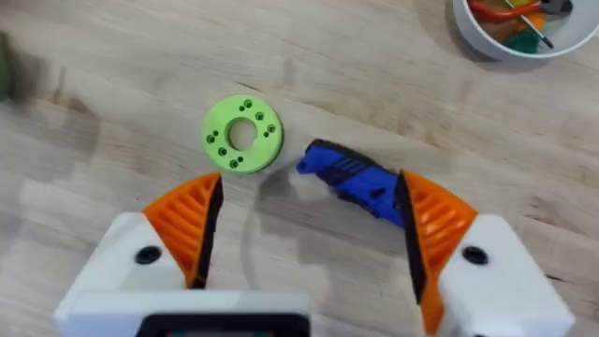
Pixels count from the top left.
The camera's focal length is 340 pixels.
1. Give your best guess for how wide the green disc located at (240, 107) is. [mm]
Roughly 90 mm.
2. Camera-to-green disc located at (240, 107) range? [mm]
It's roughly 385 mm from the lens.
